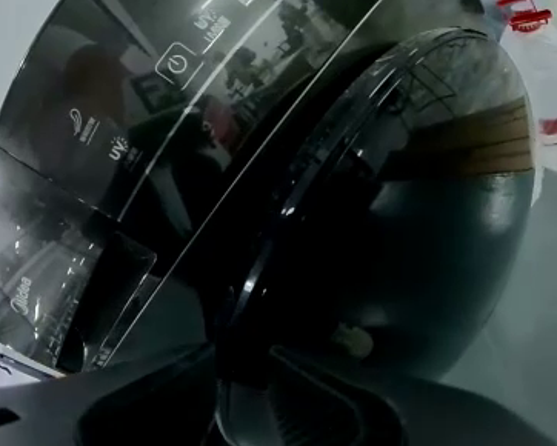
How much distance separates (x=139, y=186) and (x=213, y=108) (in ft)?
0.18

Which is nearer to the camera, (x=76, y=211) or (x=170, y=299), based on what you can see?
(x=76, y=211)

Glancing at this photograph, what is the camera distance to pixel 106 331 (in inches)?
5.48

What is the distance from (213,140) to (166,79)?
38mm

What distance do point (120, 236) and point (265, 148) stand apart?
96mm

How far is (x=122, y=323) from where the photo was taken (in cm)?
14.0

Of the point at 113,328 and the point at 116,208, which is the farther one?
the point at 113,328

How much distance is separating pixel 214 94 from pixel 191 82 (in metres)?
0.01

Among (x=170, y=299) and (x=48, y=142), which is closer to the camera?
(x=48, y=142)

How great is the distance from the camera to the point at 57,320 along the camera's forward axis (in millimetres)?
121

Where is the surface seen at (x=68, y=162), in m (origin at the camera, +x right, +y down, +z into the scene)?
(-0.105, -0.033, 0.088)

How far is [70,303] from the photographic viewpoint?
0.12 m

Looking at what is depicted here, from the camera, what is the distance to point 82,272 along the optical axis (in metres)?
0.11

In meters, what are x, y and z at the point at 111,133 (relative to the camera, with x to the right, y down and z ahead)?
(-0.079, -0.046, 0.092)

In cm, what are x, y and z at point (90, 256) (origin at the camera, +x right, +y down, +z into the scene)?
(-11.2, 1.9, 11.2)

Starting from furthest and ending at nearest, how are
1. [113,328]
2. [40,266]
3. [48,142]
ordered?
1. [113,328]
2. [40,266]
3. [48,142]

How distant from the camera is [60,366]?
0.461 feet

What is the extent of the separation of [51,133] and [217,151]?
0.09 meters

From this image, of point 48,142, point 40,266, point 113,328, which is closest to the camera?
point 48,142

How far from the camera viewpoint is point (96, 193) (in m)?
0.10

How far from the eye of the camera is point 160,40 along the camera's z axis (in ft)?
0.28

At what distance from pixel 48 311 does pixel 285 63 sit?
22.8cm

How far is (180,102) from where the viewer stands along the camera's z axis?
3.92 inches
